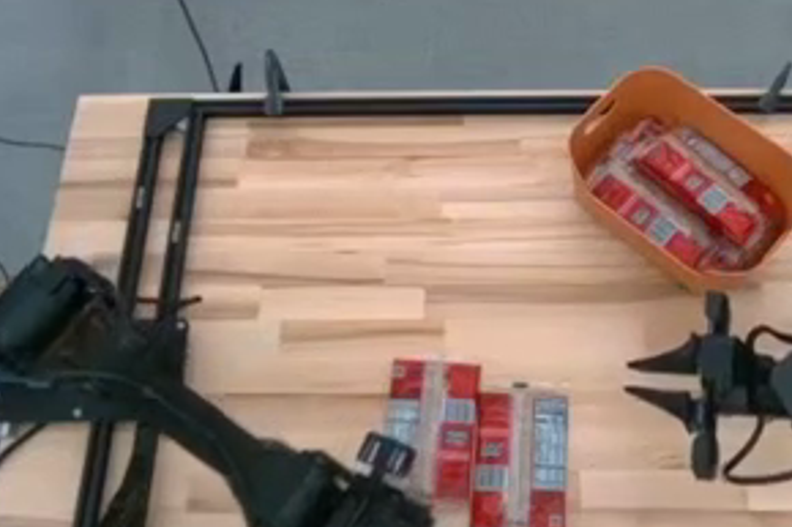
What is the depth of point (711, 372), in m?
0.791
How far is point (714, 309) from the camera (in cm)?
86.8
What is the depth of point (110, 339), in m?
0.643
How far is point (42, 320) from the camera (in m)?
0.661
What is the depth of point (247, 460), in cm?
68.8
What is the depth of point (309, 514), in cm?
70.4
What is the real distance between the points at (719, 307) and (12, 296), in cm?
62.4
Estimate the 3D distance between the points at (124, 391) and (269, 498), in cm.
14.0
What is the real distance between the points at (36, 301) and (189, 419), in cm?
14.6
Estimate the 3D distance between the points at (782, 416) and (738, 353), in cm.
8.4
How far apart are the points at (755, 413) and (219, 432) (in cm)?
48.8
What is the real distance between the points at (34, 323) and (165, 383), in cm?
10.9
